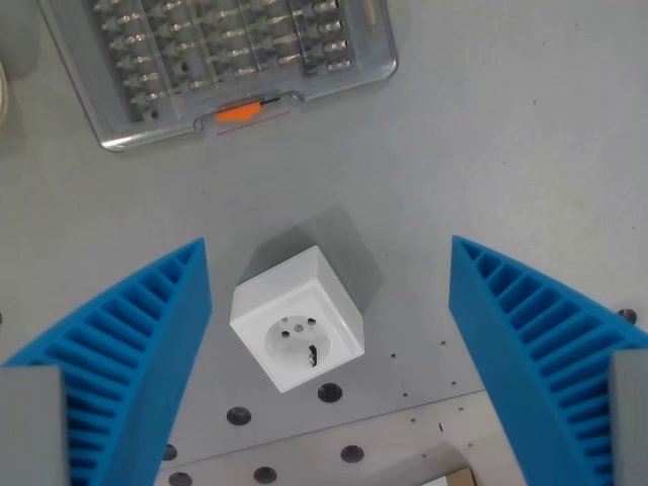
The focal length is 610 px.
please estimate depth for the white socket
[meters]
approx. 0.374 m
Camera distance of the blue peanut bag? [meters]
blue peanut bag not found
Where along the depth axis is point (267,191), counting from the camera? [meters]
approx. 0.375 m
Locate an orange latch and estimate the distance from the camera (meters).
(239,113), 0.336 m
